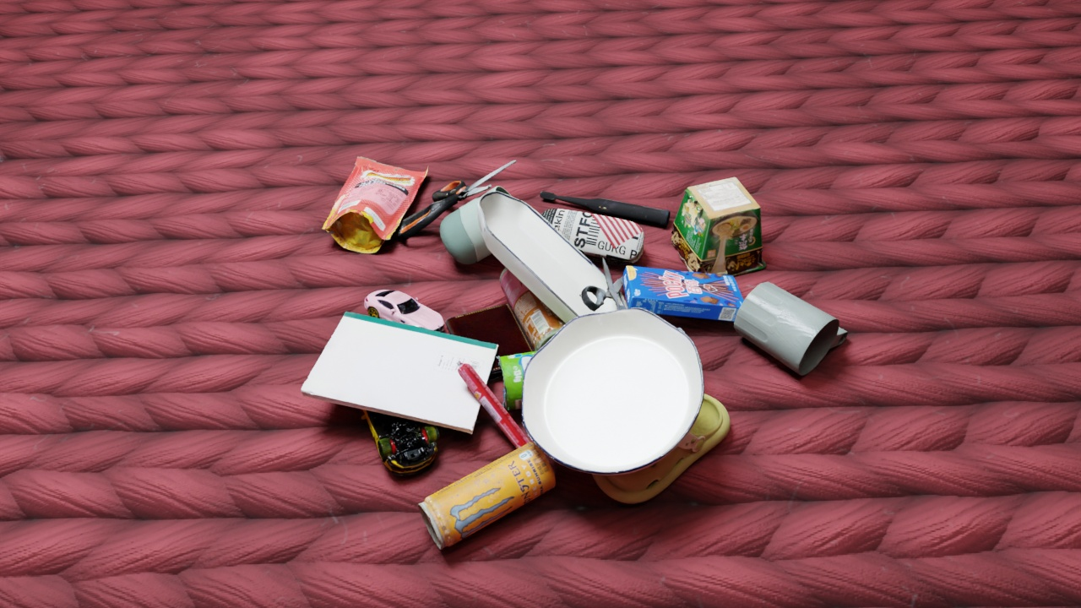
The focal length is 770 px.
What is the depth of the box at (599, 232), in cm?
116.1
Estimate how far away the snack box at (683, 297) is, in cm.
105.7
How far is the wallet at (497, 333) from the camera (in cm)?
104.0
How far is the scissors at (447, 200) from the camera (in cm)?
118.2
